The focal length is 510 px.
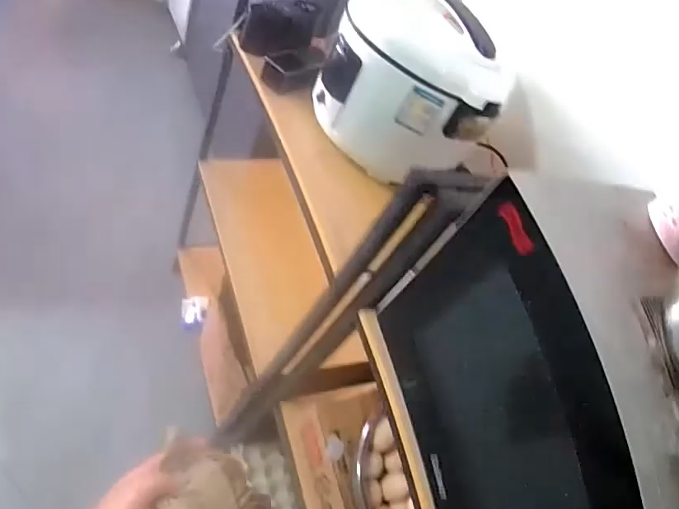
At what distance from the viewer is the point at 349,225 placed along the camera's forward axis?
0.666 m

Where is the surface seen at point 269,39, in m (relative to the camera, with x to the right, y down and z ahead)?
(-0.095, -0.371, 0.816)

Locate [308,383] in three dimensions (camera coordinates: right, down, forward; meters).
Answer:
(-0.047, 0.205, 0.799)

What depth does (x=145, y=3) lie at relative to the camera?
2.156 metres

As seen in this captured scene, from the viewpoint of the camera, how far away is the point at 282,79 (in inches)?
31.19

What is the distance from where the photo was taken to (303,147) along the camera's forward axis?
0.736 meters

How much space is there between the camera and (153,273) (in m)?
1.396

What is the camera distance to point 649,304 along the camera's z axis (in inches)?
15.59

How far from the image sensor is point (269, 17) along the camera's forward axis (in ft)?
2.685

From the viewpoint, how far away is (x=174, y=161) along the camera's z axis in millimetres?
1761

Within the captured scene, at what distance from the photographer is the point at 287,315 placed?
95.3cm
